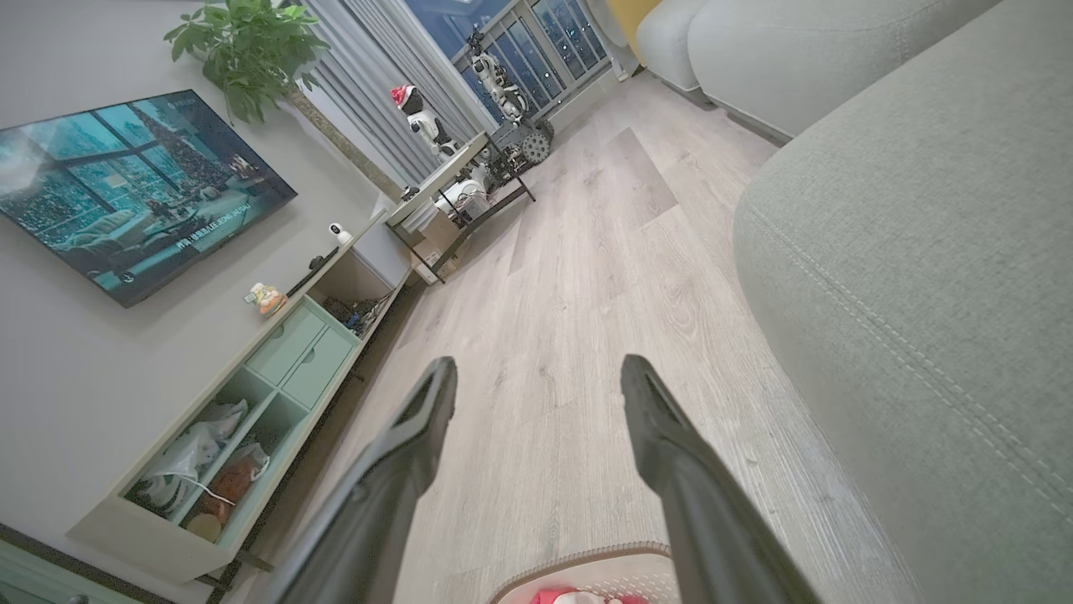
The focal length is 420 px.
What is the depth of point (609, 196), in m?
1.668
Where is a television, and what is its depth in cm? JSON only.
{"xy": [142, 188], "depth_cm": 174.6}
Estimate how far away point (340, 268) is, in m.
2.205
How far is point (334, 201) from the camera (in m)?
2.692
